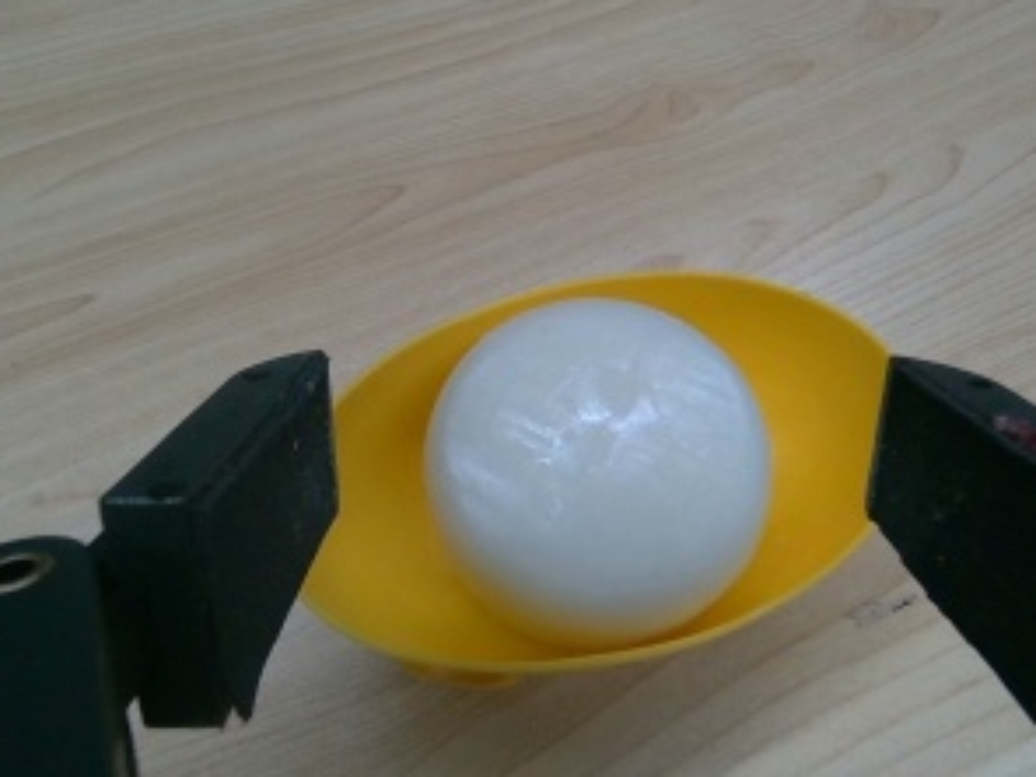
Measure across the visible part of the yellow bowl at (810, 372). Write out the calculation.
Physical size ~ 7.7 cm
Edge pixels: (559, 284), (632, 658)
Apparent size = sqrt((632 - 559)**2 + (658 - 284)**2) = 381 px
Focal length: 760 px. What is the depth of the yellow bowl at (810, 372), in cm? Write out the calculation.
Distance = focal length * physical size / apparent size = 760 * 7.7 / 381 = 15.4 cm
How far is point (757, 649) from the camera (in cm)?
18.1
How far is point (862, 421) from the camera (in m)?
0.160
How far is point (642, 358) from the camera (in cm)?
14.5
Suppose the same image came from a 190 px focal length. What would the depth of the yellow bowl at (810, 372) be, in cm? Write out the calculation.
Distance = focal length * physical size / apparent size = 190 * 7.7 / 381 = 3.8 cm
